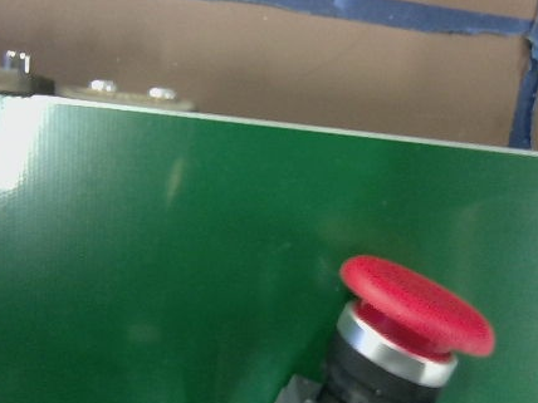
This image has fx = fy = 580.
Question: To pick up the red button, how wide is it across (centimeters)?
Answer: about 2.0 cm

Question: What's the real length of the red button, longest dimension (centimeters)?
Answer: about 4.5 cm

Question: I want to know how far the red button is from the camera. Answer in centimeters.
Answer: about 15.3 cm

